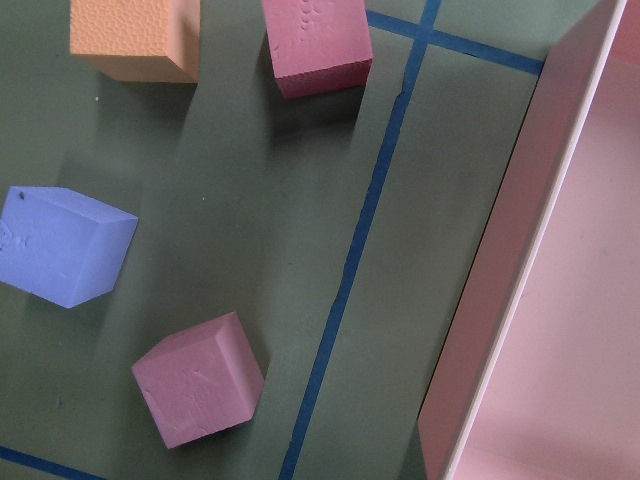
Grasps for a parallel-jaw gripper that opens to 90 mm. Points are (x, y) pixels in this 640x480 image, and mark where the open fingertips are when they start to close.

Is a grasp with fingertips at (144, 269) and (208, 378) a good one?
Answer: No

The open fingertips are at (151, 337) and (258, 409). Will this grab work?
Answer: Yes

